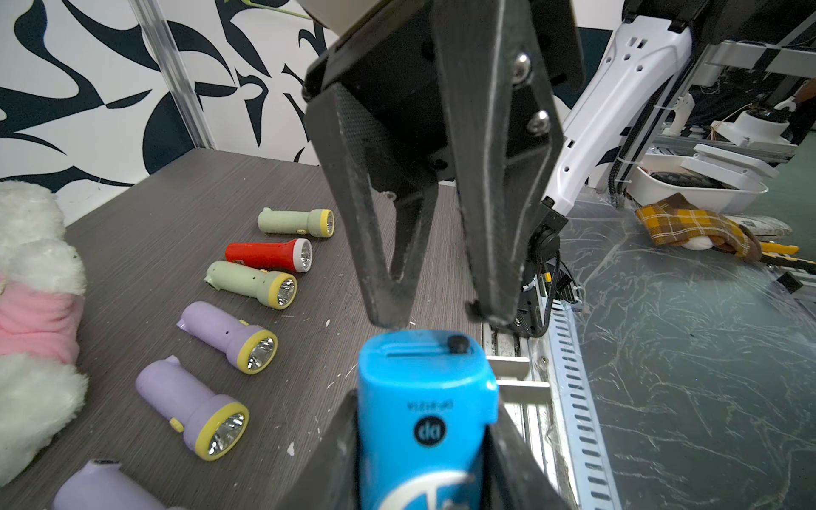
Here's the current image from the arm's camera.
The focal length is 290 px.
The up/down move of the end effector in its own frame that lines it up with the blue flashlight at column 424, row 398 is twenty-seven millimetres up.
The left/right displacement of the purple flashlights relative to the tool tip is two hundred eleven millimetres to the left.
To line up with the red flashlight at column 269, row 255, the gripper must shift left.
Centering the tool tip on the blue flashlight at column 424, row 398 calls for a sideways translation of two millimetres to the right.
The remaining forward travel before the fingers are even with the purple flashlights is one hundred eighty-two millimetres.
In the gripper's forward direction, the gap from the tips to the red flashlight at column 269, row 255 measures three hundred two millimetres.
